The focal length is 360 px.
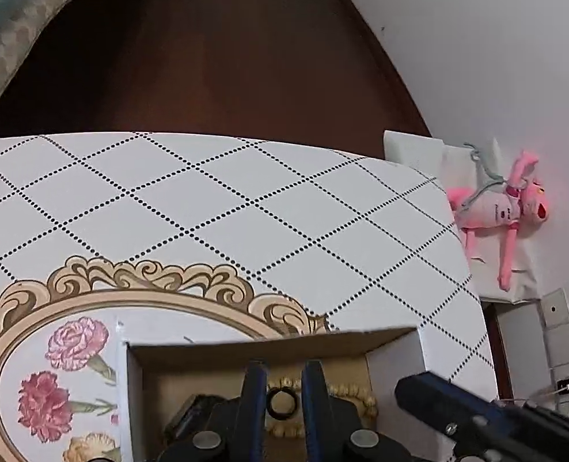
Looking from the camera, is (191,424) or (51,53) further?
(51,53)

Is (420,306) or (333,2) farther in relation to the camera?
(333,2)

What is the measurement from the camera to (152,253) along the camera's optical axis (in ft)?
0.827

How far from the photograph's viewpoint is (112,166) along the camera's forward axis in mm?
279

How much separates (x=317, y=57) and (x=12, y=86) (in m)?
1.110

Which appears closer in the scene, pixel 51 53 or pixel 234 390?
pixel 234 390

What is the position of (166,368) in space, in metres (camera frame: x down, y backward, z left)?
(0.086, -0.204, 0.076)

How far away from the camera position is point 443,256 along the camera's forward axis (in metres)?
0.336

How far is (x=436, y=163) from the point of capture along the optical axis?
79.6 centimetres

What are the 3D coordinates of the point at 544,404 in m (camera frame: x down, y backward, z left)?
(0.379, -0.587, -0.619)

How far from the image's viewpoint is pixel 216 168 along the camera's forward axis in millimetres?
307

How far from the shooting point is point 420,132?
1.140 metres

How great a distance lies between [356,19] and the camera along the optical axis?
154.5 cm

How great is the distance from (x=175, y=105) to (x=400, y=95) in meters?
0.821

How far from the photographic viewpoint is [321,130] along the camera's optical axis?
3.494 ft

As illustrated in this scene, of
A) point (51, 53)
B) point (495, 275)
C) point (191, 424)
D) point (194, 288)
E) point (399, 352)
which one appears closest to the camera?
point (191, 424)

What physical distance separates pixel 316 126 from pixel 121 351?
1.011m

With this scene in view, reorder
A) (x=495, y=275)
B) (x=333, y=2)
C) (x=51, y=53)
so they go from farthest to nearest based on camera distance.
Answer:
(x=333, y=2) → (x=51, y=53) → (x=495, y=275)

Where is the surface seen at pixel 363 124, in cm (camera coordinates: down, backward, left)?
(-36.9, -114.8, -26.5)

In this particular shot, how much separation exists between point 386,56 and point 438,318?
1347 millimetres

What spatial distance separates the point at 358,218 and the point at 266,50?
1.125m

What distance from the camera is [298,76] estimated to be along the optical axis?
3.866 ft

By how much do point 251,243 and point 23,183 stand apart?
0.698ft
